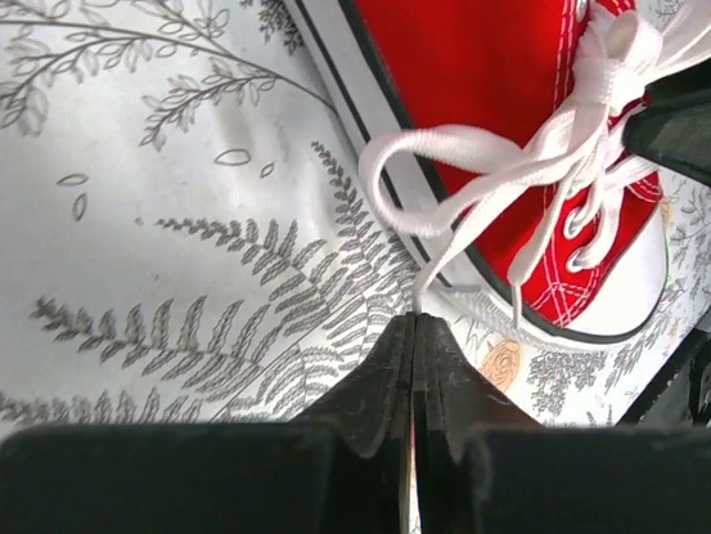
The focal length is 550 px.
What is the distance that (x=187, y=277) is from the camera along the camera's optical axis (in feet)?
0.44

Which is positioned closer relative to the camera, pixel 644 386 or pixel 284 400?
pixel 284 400

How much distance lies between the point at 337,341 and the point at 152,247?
62mm

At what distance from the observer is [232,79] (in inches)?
5.12

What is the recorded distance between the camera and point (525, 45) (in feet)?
0.36

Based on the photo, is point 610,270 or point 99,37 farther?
point 610,270

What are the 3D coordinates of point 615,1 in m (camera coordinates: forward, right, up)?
(0.126, 0.063, 0.065)

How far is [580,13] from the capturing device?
0.11m

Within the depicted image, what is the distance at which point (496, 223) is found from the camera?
0.14m

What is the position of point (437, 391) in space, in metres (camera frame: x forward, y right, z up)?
(0.090, 0.014, -0.020)

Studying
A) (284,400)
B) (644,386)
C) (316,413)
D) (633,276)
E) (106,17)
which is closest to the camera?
(316,413)

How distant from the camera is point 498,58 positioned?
11.4cm

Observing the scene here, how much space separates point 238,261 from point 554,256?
0.293 feet

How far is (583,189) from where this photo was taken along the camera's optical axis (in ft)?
0.48

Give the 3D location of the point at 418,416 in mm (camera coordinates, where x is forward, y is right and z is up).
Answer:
(81, 9, -22)

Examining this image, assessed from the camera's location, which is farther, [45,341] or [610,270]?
[610,270]

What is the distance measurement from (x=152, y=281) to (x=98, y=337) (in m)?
0.02

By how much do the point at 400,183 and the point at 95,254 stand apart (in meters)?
0.07

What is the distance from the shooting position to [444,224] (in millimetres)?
120

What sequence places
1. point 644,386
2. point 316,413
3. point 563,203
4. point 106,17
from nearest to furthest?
1. point 316,413
2. point 106,17
3. point 563,203
4. point 644,386

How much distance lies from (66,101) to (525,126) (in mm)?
94

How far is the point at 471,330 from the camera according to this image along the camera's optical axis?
0.21m

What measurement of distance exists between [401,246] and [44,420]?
0.10 meters
